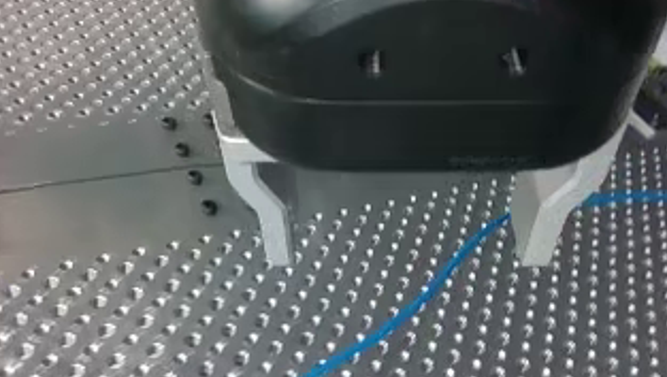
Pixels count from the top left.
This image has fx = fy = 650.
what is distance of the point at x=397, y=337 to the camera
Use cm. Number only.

38.4

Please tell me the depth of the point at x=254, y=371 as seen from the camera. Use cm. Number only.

34.8

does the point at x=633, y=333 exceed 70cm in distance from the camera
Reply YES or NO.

NO

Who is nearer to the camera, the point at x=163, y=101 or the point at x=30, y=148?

point at x=30, y=148

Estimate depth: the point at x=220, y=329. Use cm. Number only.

36.5

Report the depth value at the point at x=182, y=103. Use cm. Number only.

51.1

